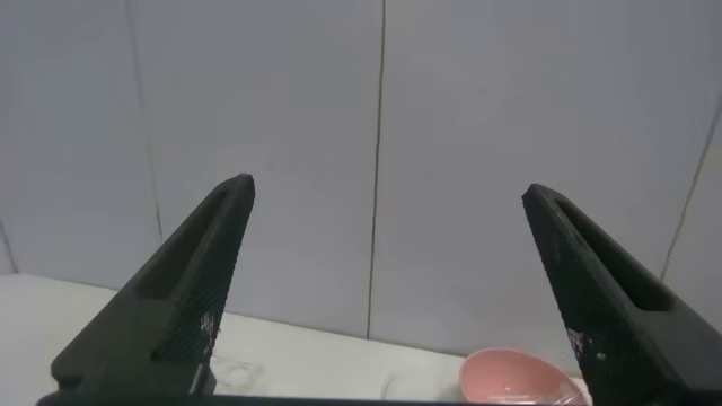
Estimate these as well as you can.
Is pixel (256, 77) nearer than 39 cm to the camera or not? no
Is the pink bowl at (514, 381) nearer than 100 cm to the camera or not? yes
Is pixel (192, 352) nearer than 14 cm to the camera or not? yes
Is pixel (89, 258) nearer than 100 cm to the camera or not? yes
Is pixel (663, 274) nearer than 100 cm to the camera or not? yes
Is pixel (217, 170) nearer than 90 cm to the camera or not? yes
